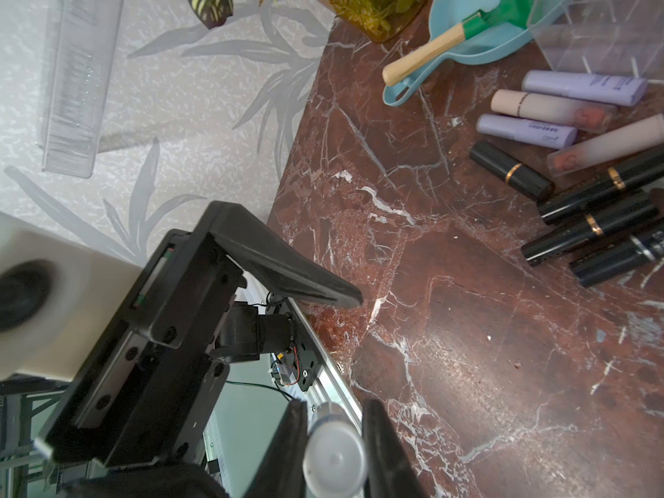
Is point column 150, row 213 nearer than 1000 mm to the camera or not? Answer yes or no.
yes
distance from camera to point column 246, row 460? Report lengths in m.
0.608 m
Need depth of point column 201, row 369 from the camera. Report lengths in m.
0.157 m
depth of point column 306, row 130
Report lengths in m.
0.583 m
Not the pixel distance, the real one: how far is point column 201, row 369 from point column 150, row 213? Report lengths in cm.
58.0 cm
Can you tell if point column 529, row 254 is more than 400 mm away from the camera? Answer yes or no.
no
